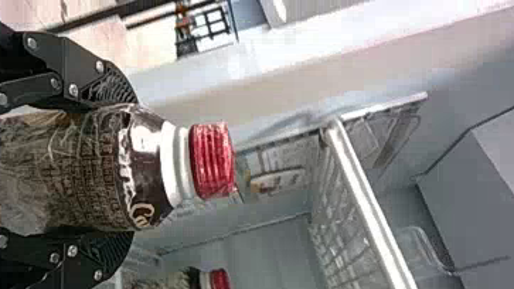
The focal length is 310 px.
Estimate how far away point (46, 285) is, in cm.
11.2
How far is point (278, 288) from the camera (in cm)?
52.4
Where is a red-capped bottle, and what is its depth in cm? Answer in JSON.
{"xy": [99, 169], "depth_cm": 12.4}
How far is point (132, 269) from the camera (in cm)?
45.0
